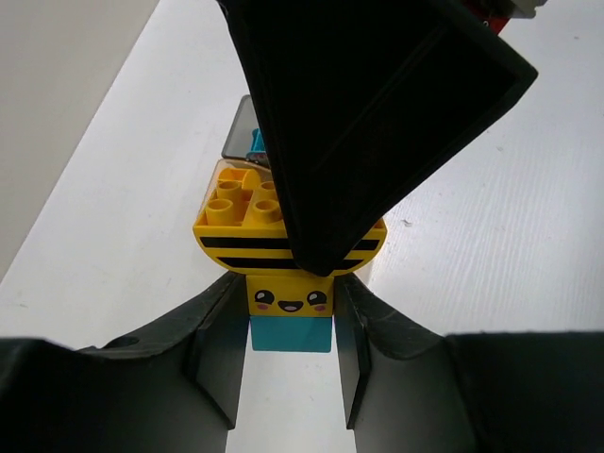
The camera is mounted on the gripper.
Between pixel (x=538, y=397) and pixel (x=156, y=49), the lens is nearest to pixel (x=538, y=397).
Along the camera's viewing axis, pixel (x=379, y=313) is 9.2 centimetres out.
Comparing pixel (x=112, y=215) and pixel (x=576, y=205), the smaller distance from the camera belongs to pixel (x=576, y=205).
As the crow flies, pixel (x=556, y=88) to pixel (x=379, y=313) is 40.4 centimetres.
